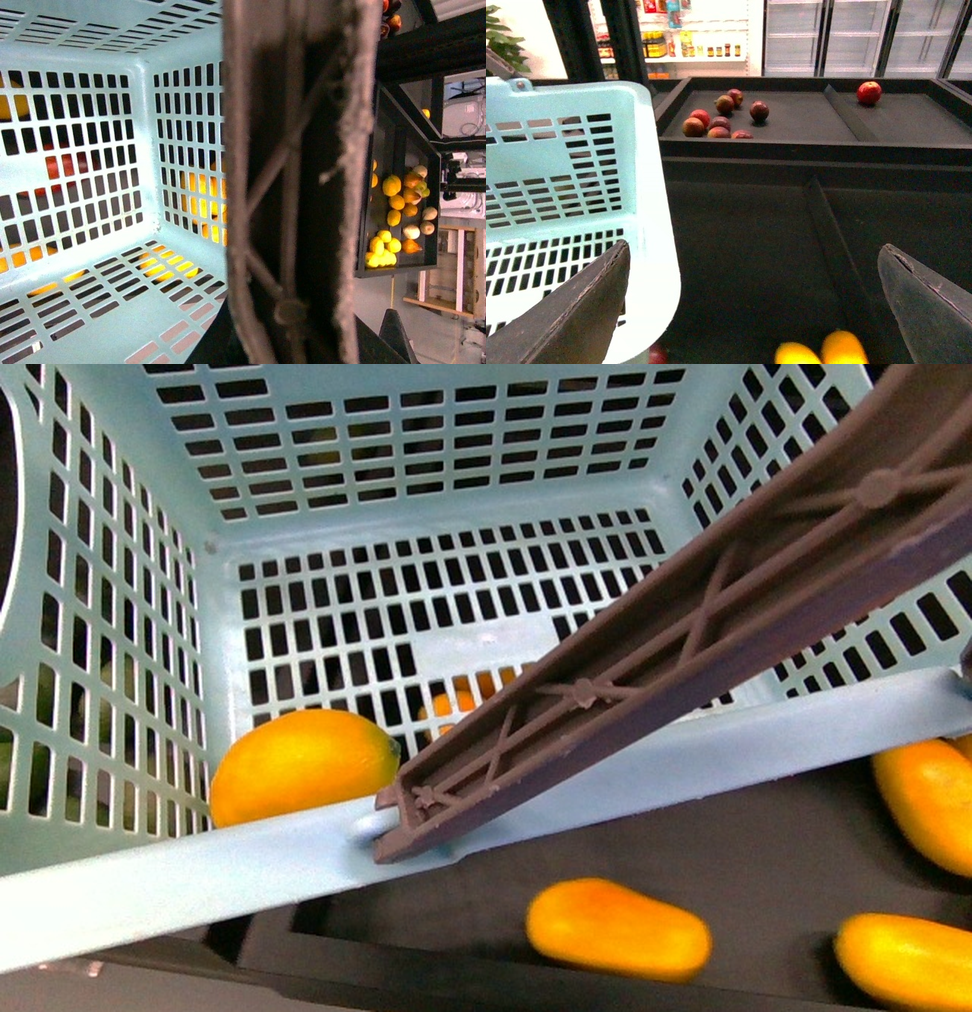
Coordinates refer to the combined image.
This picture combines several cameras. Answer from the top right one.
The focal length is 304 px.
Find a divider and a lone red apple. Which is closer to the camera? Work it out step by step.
Divider: pixel (851, 114), depth ~ 110.5 cm
Lone red apple: pixel (870, 92), depth ~ 123.5 cm
Compare the depths: 110.5 < 123.5
Answer: divider
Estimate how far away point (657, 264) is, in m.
0.18
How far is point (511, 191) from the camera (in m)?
0.35
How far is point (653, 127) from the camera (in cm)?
27.9
